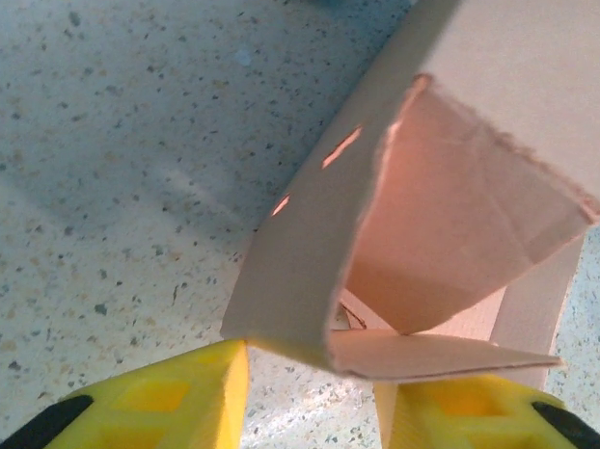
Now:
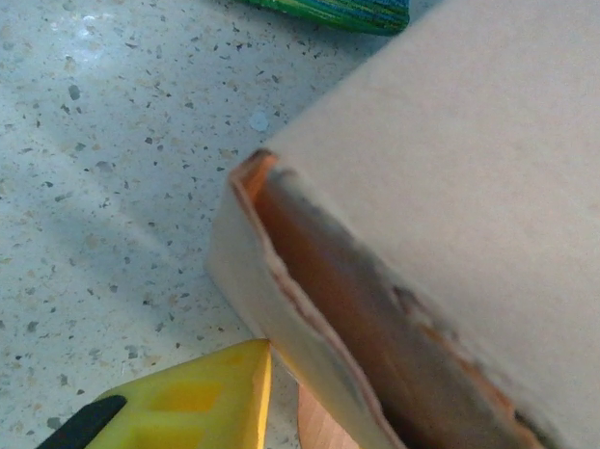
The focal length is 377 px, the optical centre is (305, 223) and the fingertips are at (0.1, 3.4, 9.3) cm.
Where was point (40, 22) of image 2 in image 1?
out of view
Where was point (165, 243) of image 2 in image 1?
[176, 159]
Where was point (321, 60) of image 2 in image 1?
[289, 6]
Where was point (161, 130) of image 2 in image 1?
[160, 60]
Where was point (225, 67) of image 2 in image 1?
[210, 6]
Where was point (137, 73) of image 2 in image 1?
[132, 5]
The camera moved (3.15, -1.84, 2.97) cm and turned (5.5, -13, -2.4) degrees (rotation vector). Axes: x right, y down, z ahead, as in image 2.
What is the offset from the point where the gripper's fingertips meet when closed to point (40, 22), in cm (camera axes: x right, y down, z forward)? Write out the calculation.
In image 1: out of view, so can't triangulate
Depth by eye ≈ 13.0 cm
Right of the camera ≈ -9.3 cm
Down from the camera ≈ -7.0 cm
Offset = (right, down, depth) - fingertips = (-9.3, -7.0, 13.0) - (0.1, 3.4, 9.3) = (-9.4, -10.4, 3.7) cm
Between the fingers? no
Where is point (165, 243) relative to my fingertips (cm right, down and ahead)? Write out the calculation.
In image 1: (176, 159)
Lens distortion: small
With the camera's turn undone = (176, 159) rotated by (-5.5, 13, 2.4) degrees = (269, 195)
Parallax in x = 269 - 165 = 104 px
Pixels from centre = 269 - 305 = -36 px
Depth = (focal length * move right - pixels from centre * move ahead) / parallax = (377 * 3.15 - (-36) * 2.97) / 104 = (1187.55 - (-106.92)) / 104 = 1294.47 / 104 = 12.4 cm
Right of the camera = (x - centre x) * depth / focal length = (165 - 305) * 12.4 / 377 = -4.6 cm
Down from the camera = (y - centre y) * depth / focal length = (243 - 223) * 12.4 / 377 = 0.7 cm
Offset = (right, down, depth) - fingertips = (-4.6, 0.7, 12.4) - (0.1, 3.4, 9.3) = (-4.7, -2.7, 3.1) cm
Between the fingers? no
